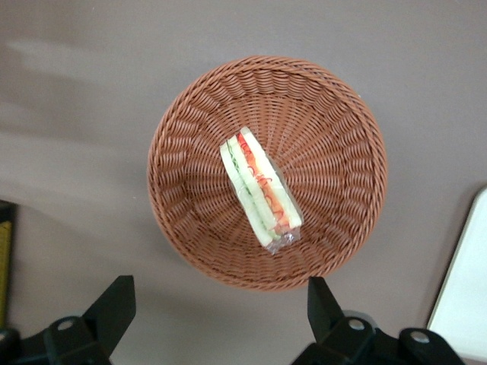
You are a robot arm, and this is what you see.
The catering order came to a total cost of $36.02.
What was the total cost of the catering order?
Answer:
$36.02
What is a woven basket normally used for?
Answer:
Holding or carrying items
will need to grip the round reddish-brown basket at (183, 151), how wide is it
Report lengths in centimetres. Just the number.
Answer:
28.9
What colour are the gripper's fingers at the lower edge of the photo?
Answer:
Black
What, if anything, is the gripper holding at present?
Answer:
Nothing
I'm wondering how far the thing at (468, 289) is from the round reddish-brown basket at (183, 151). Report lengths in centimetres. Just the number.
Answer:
46.2
